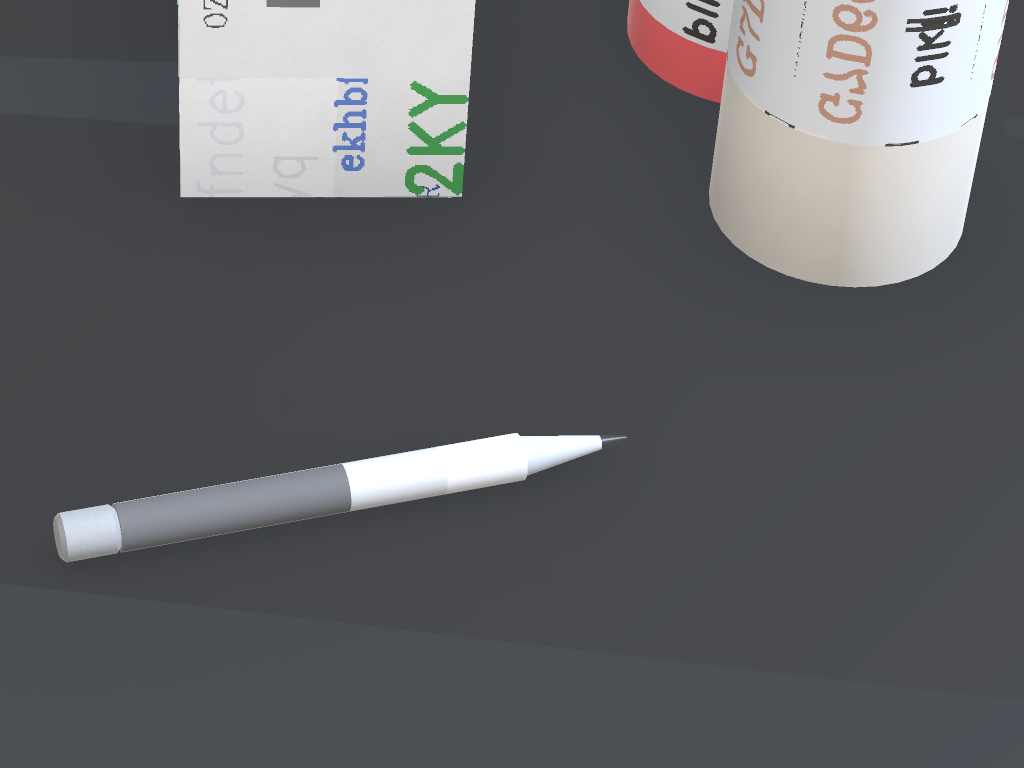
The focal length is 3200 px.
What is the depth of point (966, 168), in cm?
72.4
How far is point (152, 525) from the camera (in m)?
0.644
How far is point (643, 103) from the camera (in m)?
0.778
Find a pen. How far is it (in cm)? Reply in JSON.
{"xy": [313, 493], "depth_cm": 65.4}
